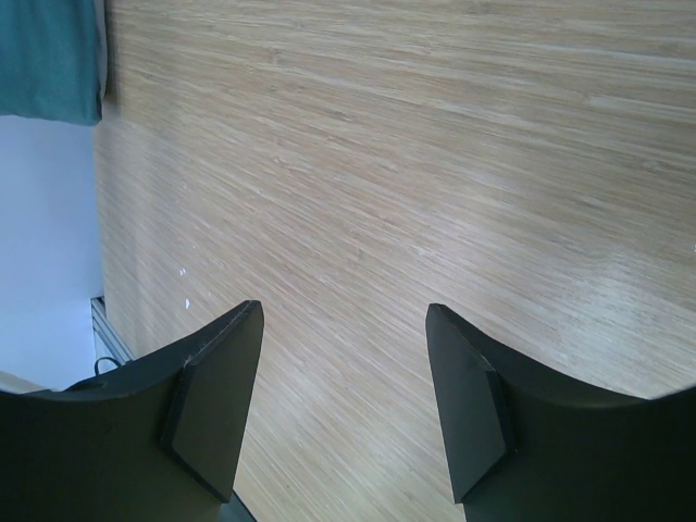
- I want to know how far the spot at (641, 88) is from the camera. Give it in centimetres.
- 18.1cm
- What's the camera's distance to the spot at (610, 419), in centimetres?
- 4.5cm
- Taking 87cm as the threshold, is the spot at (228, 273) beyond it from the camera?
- No
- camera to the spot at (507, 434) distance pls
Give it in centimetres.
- 7.4cm
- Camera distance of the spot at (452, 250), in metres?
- 0.262m
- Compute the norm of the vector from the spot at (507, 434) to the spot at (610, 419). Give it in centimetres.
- 3.2cm
